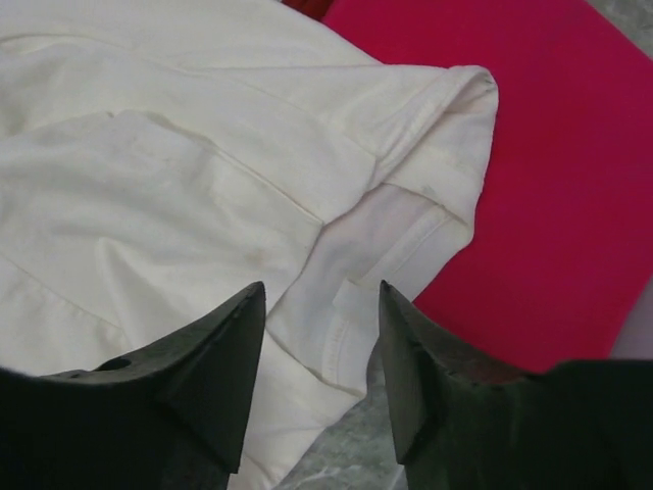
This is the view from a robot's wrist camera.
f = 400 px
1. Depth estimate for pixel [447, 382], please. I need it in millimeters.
~61 mm
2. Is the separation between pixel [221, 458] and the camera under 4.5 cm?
nope
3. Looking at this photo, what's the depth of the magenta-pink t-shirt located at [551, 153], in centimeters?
~22.6 cm
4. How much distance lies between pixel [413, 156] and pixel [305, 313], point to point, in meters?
~0.112 m
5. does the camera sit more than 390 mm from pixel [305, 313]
nope
